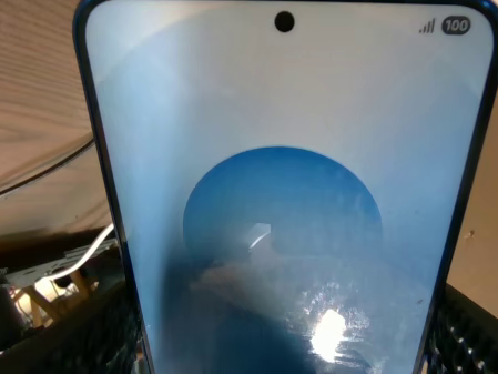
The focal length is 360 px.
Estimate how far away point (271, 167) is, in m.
0.070
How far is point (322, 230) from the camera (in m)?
0.075
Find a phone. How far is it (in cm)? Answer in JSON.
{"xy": [290, 103], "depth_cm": 6.5}
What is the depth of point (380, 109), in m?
0.065
